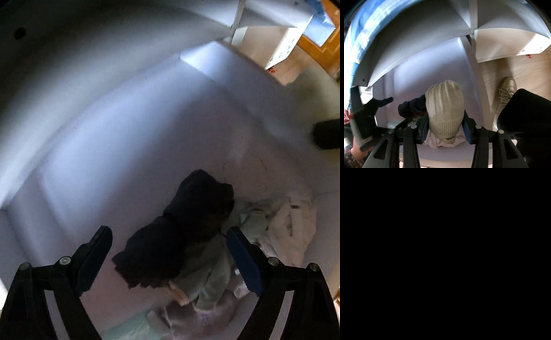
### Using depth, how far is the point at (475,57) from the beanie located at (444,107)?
13.9 centimeters

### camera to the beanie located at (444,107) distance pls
9.0 centimeters

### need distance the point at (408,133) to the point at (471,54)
18.9 centimeters

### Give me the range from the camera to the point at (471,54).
16.6 centimeters

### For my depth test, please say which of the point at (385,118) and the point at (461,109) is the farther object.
The point at (385,118)

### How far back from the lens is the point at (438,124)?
9.0 centimeters

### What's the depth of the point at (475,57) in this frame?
16.4 centimeters

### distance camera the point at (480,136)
6.2 centimeters

